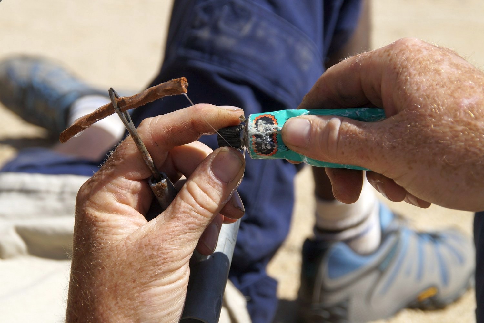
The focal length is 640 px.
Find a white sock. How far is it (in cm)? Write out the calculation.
Pixel: (351, 221)
Edges: (316, 218), (379, 224)
Span in pixels = sqrt((379 - 316)^2 + (224 - 218)^2) = 63 px
True span ≈ 9.5 cm
Depth = focal length * true span / span in pixels = 640 * 9.5 / 63 = 96.5 cm
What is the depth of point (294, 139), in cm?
58.5
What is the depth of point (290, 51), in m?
0.79
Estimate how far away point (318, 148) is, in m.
0.58
